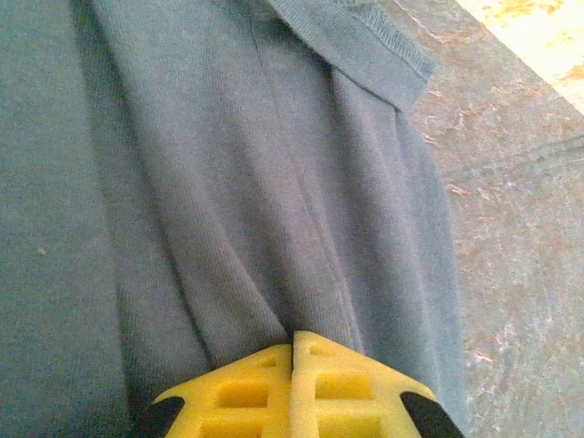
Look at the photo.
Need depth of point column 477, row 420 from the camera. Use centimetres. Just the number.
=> 16.6
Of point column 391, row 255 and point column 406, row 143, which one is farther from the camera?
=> point column 406, row 143
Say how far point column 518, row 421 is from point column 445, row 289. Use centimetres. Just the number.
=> 9.4
